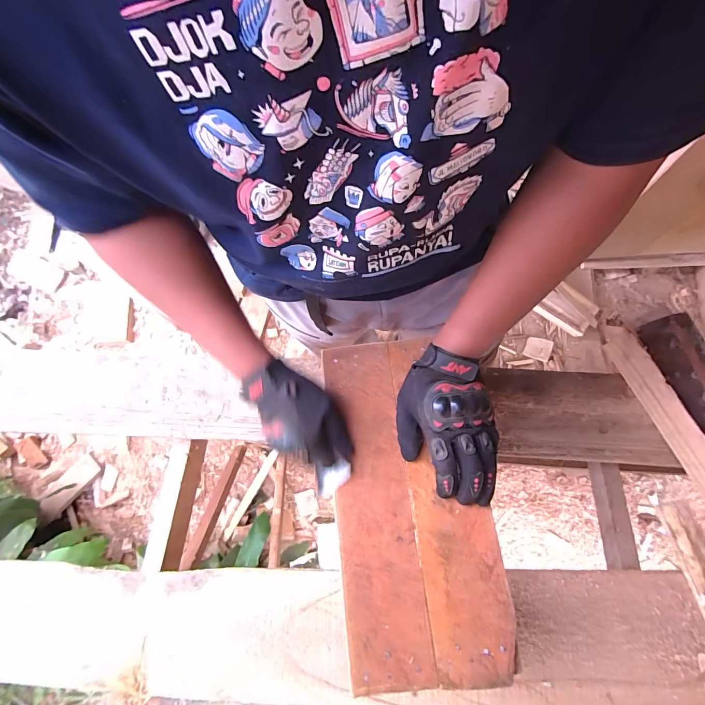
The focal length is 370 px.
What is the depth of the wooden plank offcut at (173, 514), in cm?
67.8
